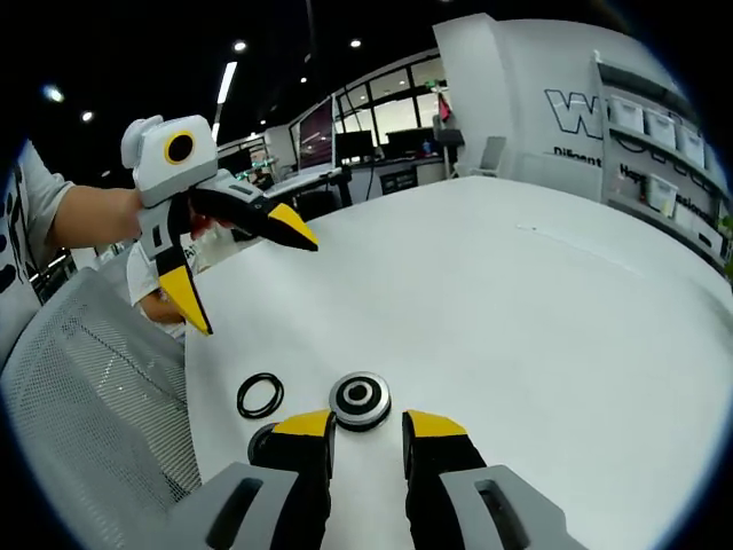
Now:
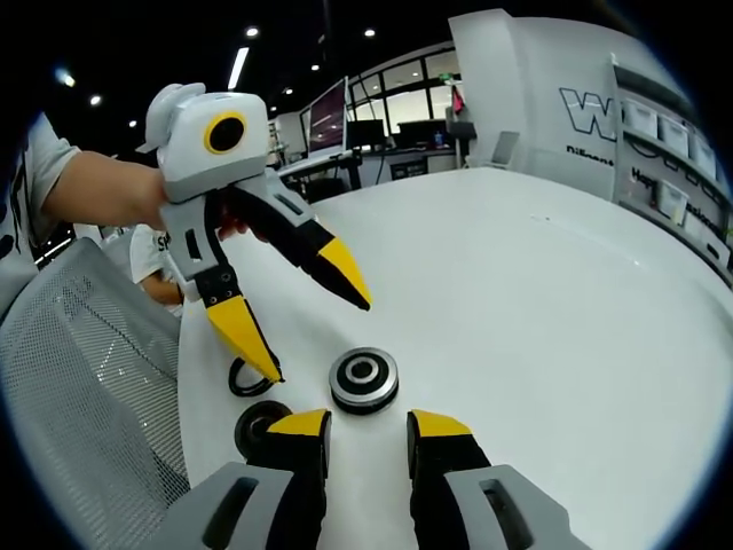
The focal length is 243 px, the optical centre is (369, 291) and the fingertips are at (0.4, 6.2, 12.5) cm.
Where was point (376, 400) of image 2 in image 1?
[372, 419]
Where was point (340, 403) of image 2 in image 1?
[340, 422]
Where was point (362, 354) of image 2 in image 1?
[358, 378]
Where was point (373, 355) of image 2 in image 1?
[368, 379]
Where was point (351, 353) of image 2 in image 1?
[347, 377]
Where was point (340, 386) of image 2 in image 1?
[339, 407]
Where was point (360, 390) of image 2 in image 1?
[356, 410]
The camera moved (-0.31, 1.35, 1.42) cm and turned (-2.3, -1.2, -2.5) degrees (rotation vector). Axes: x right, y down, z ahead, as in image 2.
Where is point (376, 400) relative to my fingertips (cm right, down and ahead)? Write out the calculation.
Match in image 1: (372, 419)
Lens distortion: small
Without the rotation = (372, 419) rotated by (2.3, 1.2, 2.5) degrees = (372, 407)
Shift in y = 407 - 400 = 7 px, too small to triangulate
Depth ≈ 12.5 cm
Right of the camera ≈ 0.4 cm
Down from the camera ≈ 6.1 cm
Offset = (right, down, depth) - fingertips = (0.4, 6.1, 12.5) - (0.4, 6.2, 12.5) = (0.0, -0.1, 0.0) cm
If I closed now, would that point be between the fingertips? yes
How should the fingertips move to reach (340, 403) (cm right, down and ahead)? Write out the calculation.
Match in image 1: (340, 422)
Lens distortion: too large to triangulate
Depth ≈ 13.4 cm
Right of the camera ≈ -1.7 cm
Down from the camera ≈ 6.8 cm
Offset = (right, down, depth) - fingertips = (-1.7, 6.8, 13.4) - (0.4, 6.2, 12.5) = (-2.1, 0.6, 0.9) cm
If I closed now, would that point be between the fingertips? maybe
